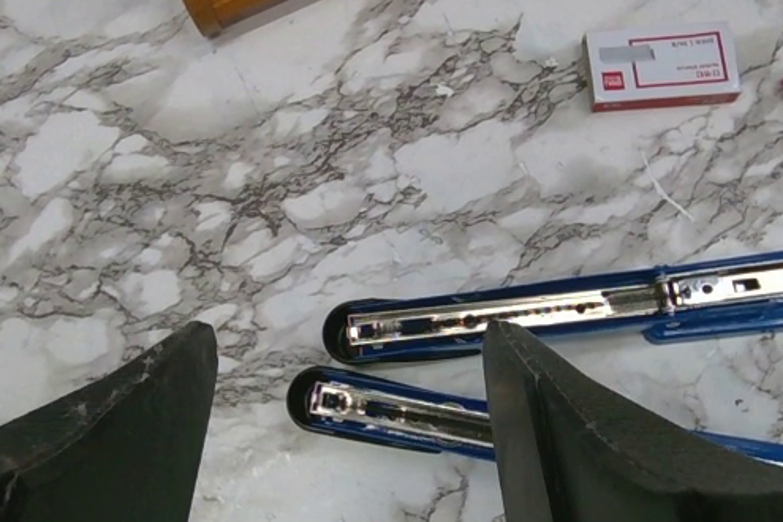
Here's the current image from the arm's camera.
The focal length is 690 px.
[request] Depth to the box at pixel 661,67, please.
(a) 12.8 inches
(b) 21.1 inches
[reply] a
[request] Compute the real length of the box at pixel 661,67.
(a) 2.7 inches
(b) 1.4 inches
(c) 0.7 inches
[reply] a
